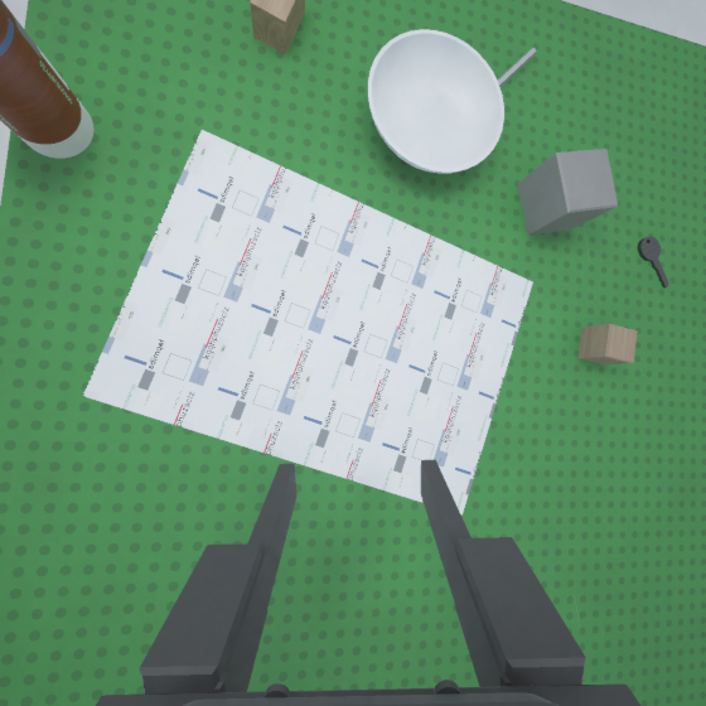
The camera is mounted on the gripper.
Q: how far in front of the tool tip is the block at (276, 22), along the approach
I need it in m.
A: about 0.142 meters
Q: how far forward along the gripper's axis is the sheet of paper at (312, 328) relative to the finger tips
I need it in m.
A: about 0.112 meters
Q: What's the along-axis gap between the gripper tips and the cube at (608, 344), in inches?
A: about 5.0 inches
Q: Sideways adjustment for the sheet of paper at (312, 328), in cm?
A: 3.4 centimeters left
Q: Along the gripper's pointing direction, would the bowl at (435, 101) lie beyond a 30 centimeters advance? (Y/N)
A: N
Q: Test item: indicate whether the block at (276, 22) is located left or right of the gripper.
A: left
